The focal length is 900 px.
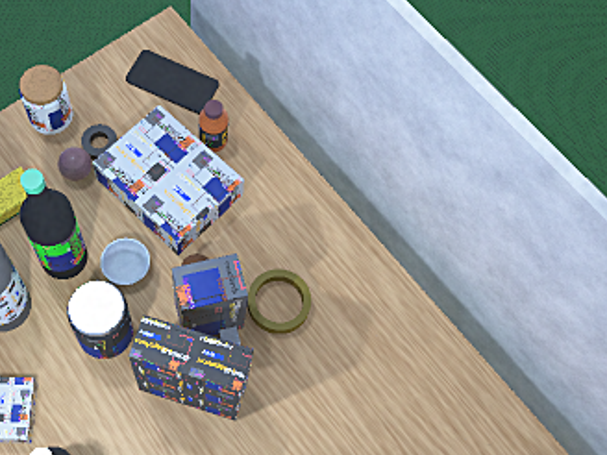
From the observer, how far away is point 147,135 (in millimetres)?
1463

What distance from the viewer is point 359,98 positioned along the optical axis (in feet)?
4.529

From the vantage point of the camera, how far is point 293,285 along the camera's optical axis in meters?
1.457

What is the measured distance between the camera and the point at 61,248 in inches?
51.48

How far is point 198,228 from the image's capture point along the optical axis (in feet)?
4.733

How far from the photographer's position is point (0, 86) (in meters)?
2.318

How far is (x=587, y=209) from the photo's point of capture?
109.1cm

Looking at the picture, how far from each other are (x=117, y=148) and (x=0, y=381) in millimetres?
411

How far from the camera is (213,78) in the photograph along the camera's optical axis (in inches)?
62.25

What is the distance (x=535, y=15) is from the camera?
2.559m

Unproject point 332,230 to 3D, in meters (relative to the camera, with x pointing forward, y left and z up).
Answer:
(1.503, -0.047, -0.004)

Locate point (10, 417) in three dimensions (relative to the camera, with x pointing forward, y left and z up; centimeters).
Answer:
(130.0, 43.0, -28.0)

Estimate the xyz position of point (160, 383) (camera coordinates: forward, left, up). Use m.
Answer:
(1.279, 0.204, -0.223)
